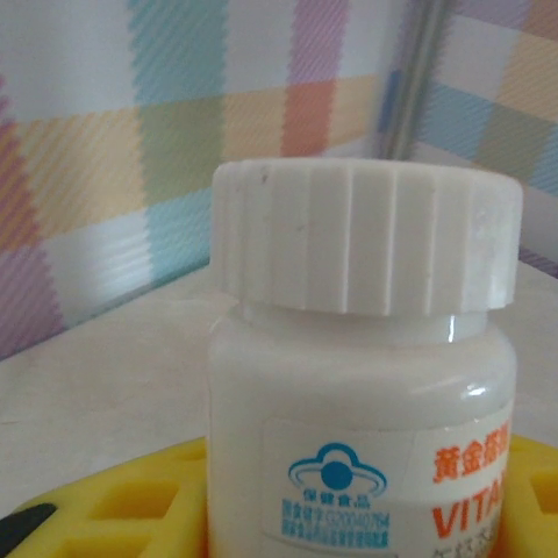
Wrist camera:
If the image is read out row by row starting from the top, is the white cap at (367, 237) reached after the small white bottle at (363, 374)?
No.

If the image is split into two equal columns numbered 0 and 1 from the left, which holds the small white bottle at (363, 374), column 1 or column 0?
Column 1.

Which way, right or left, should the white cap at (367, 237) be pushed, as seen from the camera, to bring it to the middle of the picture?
Left.

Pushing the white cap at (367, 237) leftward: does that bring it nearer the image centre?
Yes.

